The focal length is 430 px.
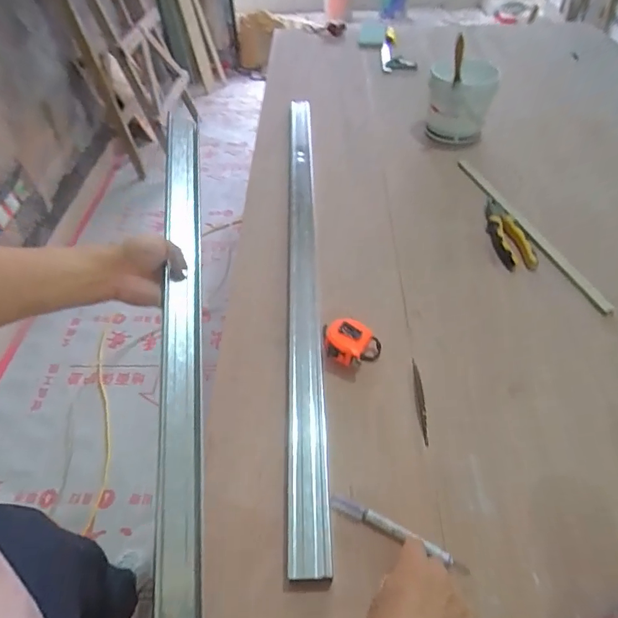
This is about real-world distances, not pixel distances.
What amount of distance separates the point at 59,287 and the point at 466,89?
934 mm

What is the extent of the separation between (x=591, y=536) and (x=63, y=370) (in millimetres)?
1559

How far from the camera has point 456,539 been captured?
19.08 inches

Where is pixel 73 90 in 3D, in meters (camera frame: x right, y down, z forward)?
(-1.075, -0.997, 1.959)

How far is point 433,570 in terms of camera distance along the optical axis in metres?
0.42

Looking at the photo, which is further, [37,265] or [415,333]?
[415,333]

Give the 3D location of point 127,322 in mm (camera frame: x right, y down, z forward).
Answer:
(-703, 50, 1665)

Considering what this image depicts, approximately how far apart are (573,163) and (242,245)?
128.6 centimetres

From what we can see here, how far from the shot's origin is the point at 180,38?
2.31 m

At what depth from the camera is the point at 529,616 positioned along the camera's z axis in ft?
1.44

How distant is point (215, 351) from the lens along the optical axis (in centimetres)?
157.7

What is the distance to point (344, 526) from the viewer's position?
493 millimetres

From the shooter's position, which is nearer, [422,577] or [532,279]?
[422,577]

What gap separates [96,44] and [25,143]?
530 millimetres

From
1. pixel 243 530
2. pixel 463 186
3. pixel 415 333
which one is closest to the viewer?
pixel 243 530

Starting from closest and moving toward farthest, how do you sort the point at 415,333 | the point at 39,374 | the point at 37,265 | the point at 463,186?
the point at 37,265
the point at 415,333
the point at 463,186
the point at 39,374

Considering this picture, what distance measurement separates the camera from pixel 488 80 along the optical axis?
3.243 feet

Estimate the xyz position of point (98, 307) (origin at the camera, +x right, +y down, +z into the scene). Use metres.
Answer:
(-0.820, -0.008, 1.674)

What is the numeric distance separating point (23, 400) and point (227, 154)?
1.58 metres

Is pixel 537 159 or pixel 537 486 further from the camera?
pixel 537 159

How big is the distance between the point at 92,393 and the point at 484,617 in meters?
1.38

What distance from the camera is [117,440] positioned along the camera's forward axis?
1.36 meters

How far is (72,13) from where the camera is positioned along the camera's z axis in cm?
170.1
